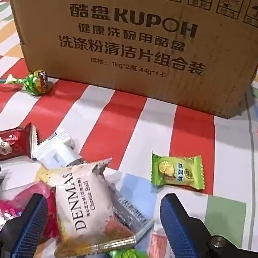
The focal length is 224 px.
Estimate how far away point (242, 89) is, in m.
0.167
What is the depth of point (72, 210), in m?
0.117
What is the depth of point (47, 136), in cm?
19.5
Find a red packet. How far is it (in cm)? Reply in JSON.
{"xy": [2, 144], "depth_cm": 16.9}
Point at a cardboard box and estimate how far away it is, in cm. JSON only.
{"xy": [137, 32], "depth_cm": 16.1}
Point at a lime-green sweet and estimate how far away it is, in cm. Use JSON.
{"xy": [177, 172], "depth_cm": 15.8}
